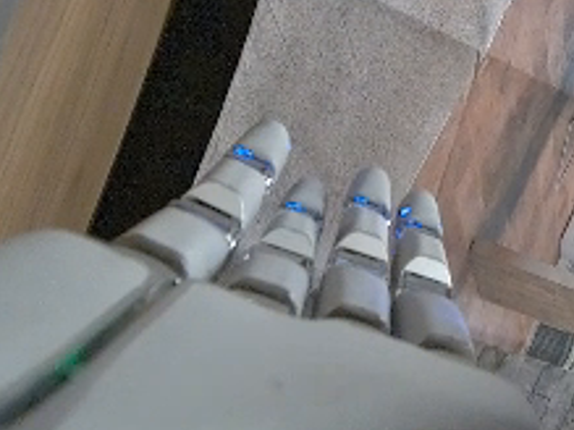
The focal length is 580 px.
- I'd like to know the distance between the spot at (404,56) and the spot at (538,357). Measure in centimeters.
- Roughly 30.0 cm in a straight line.
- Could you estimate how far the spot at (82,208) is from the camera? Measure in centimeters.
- Looks like 54.0 cm.
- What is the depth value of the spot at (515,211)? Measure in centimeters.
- 51.5 cm from the camera.
